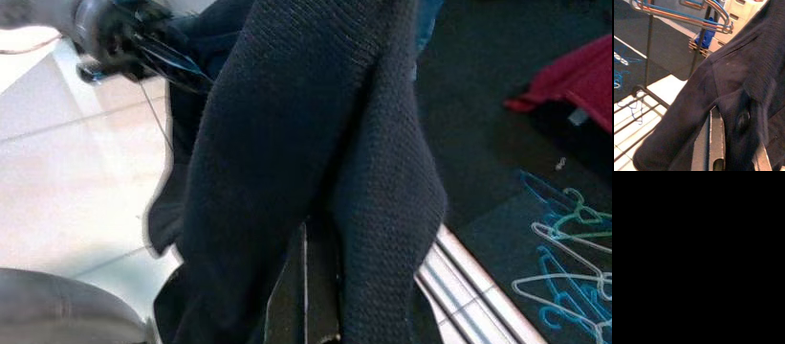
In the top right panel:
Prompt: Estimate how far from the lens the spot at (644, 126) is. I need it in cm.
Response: Somewhere near 95.2 centimetres.

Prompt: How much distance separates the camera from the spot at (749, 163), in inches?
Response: Close to 2.6 inches.

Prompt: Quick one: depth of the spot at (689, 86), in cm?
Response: Close to 14.1 centimetres.

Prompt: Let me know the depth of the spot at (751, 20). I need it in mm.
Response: Somewhere near 123 millimetres.

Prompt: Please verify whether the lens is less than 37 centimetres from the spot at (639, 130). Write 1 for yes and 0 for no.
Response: 0

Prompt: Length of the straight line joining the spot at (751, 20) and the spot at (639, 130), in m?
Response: Roughly 0.934 metres.

